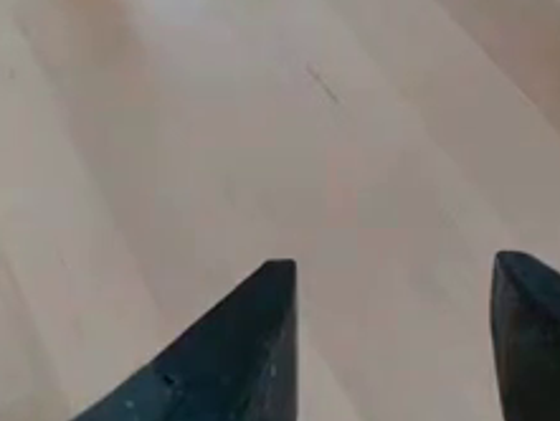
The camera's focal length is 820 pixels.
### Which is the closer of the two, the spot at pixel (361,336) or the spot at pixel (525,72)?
The spot at pixel (361,336), by the look of it.

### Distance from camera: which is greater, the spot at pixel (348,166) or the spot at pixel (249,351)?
The spot at pixel (348,166) is the farther one.

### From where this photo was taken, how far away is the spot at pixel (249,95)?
It's about 15.5in away.

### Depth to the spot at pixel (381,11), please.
The depth is 16.2in.

